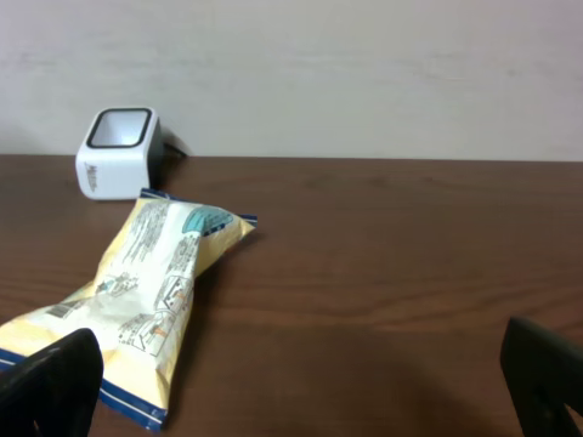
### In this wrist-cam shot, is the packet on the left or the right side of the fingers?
Left.

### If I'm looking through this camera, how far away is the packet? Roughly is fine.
283 millimeters.

